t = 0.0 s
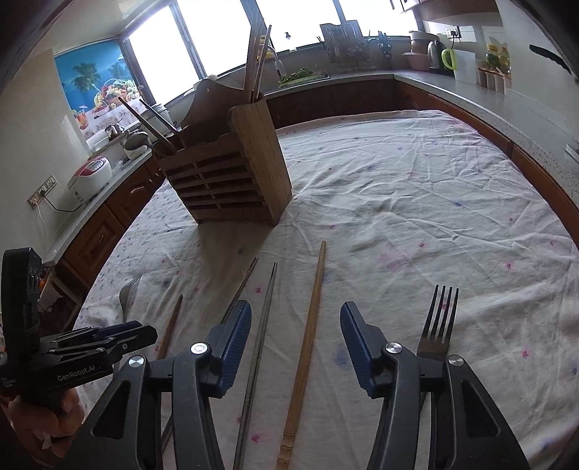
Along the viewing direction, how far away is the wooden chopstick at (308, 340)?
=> 15.4cm
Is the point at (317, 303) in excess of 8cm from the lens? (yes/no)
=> yes
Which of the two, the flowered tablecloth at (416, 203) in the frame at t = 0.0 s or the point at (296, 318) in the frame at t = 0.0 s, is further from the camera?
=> the flowered tablecloth at (416, 203) in the frame at t = 0.0 s
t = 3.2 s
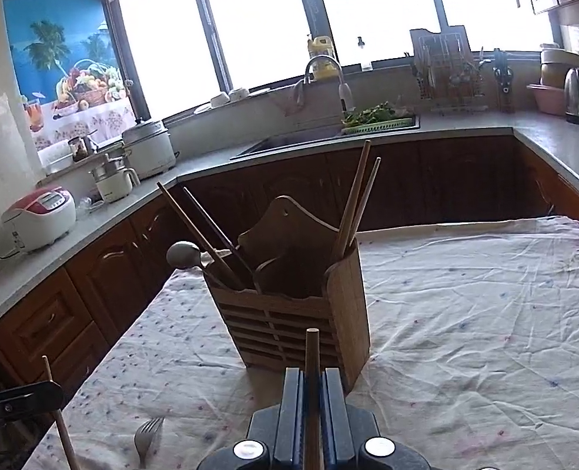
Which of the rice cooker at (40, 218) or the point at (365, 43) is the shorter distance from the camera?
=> the rice cooker at (40, 218)
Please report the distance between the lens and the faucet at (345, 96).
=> 162.8cm
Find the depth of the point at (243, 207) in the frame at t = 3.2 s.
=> 158.5cm
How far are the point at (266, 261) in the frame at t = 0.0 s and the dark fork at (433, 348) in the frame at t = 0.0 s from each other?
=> 16.8cm
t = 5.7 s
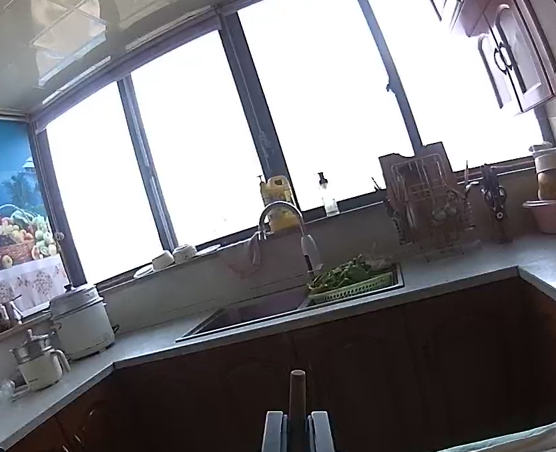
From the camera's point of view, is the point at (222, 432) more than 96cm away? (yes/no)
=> yes
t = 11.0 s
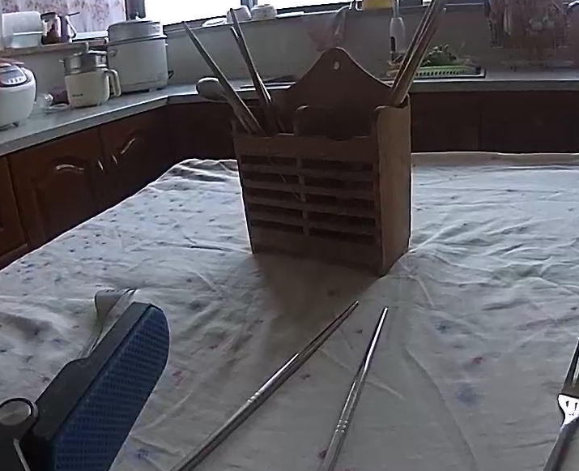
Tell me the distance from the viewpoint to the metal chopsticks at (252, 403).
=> 27.9cm
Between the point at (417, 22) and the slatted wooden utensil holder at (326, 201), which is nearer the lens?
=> the slatted wooden utensil holder at (326, 201)
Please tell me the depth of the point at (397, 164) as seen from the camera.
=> 40.6cm
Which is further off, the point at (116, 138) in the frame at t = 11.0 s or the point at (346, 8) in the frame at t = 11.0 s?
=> the point at (346, 8) in the frame at t = 11.0 s
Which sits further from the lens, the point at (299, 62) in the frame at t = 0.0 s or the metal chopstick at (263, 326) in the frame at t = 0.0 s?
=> the point at (299, 62) in the frame at t = 0.0 s
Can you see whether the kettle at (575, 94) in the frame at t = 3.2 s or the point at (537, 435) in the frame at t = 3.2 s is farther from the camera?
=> the kettle at (575, 94) in the frame at t = 3.2 s
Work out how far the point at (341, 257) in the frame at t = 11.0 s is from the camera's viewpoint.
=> 43.4cm
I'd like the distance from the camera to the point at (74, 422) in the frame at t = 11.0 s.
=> 7.7cm
